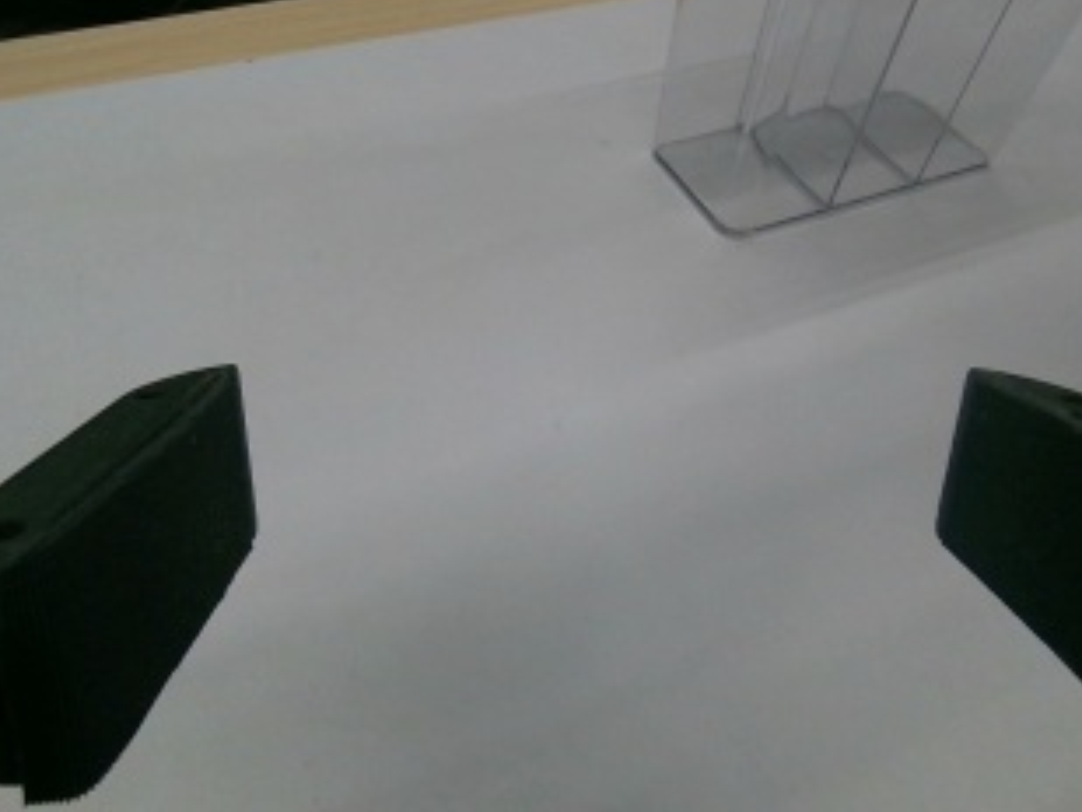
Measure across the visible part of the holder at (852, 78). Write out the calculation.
Actual size: about 13.4 cm
Edge pixels: (663, 103), (1024, 103)
Apparent size = 1024 - 663 = 361 px
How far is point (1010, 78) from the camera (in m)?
0.27
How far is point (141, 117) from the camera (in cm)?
30.1
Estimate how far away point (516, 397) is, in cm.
22.3
